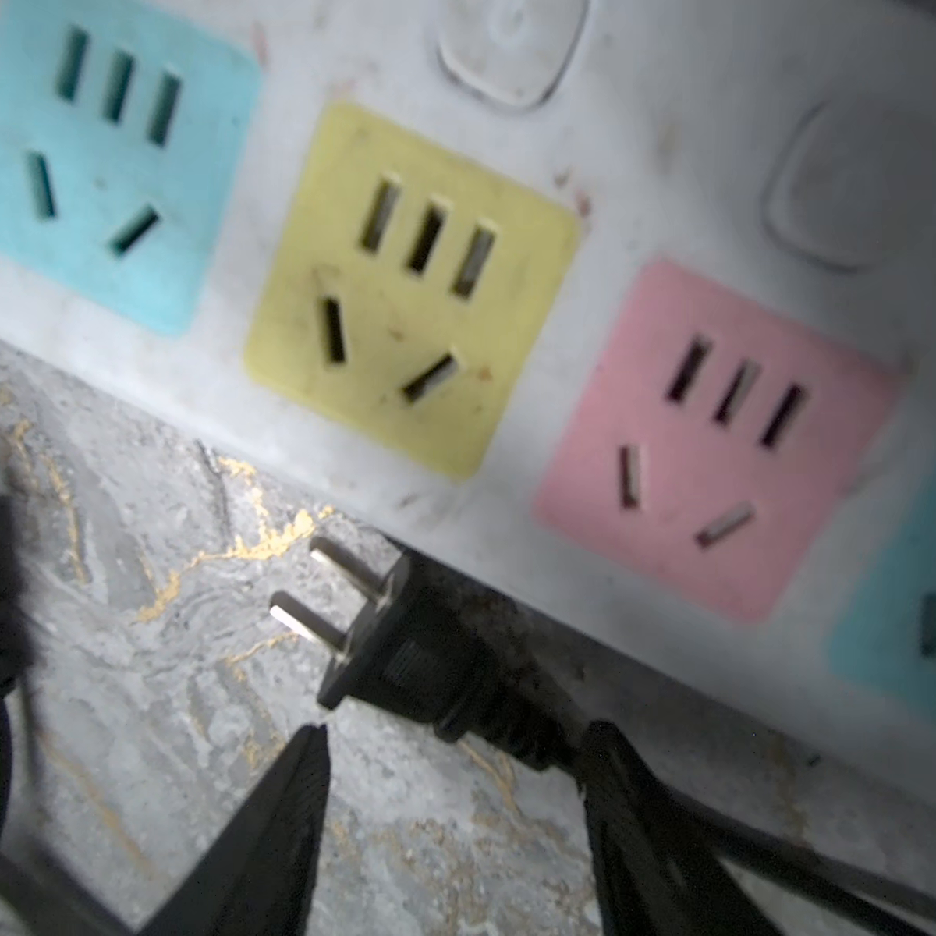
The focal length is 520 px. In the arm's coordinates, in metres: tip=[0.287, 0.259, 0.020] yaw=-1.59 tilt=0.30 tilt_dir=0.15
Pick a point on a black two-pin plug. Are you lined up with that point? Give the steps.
Black two-pin plug: at (398, 639)
Spot straight below the gripper: (462, 755)
Offset right in the picture ≈ -0.011 m
Offset up in the picture ≈ 0.022 m
Picture right, in the arm's axes = (cos(yaw), sin(yaw)) = (cos(-1.59), sin(-1.59)) = (-0.019, -1.000)
Picture up, in the arm's axes = (-sin(yaw), cos(yaw)) = (1.000, -0.019)
Move = offset right × picture right + offset up × picture up = -0.011 × (-0.019, -1.000) + 0.022 × (1.000, -0.019) = (0.022, 0.011) m
Goal = tip + move = (0.287, 0.259) + (0.022, 0.011) = (0.309, 0.270) m
Length of the move = √(0.022² + 0.011²) = 0.025 m
Lined up (within 0.02 m)? 0.025 ≥ 0.02, so no
